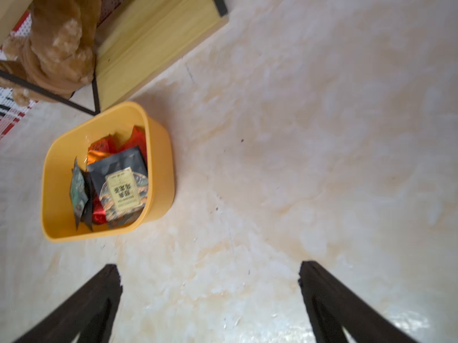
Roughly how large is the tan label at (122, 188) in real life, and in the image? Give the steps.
True span ≈ 5.4 cm
Opposite edges: (117, 171), (130, 209)
Span in pixels = sqrt((130 - 117)^2 + (209 - 171)^2) = 40 px
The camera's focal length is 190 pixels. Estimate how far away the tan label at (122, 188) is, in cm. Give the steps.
Depth = focal length * true span / span in pixels = 190 * 5.4 / 40 = 25.6 cm
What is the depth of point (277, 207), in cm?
22.5
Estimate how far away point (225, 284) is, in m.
0.24
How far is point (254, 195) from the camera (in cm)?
23.8
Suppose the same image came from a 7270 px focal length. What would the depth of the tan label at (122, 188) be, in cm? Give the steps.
Depth = focal length * true span / span in pixels = 7270 * 5.4 / 40 = 981.5 cm
